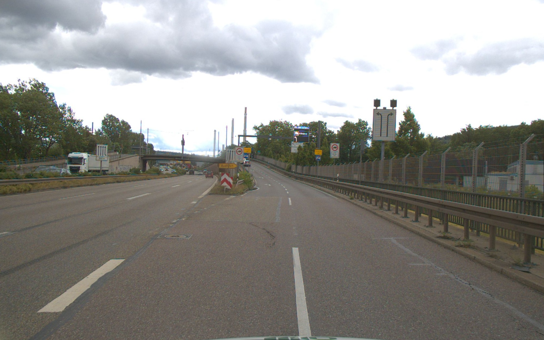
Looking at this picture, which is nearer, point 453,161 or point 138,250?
point 138,250

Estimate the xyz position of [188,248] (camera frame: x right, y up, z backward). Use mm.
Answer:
(-1688, -1494, -8799)

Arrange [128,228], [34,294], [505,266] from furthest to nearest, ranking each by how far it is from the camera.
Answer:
[128,228] → [505,266] → [34,294]

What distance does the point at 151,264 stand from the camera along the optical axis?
7.34 m

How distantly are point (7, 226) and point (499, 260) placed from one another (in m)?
11.9

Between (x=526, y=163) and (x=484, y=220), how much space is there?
1.61 metres

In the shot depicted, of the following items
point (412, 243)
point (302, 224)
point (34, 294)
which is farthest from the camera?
point (302, 224)

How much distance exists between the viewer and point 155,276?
254 inches

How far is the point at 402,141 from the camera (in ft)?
86.7

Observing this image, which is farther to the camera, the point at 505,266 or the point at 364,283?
the point at 505,266

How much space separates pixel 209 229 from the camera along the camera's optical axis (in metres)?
11.9

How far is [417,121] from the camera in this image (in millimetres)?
27690

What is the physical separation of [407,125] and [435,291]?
74.9 feet

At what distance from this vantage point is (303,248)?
9217mm

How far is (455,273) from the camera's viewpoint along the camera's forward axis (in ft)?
23.2

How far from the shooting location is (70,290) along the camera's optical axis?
5.64m

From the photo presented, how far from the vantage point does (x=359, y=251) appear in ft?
29.1

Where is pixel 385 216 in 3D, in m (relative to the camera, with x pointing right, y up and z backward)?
(3.84, -1.65, -16.10)

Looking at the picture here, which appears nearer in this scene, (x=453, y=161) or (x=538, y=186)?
(x=538, y=186)

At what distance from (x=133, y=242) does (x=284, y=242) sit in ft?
10.3

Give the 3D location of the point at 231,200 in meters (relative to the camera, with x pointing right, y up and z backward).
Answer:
(-2.36, -1.65, -24.09)

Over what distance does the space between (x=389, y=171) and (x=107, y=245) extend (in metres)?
16.3

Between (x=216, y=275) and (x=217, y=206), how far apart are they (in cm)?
1311
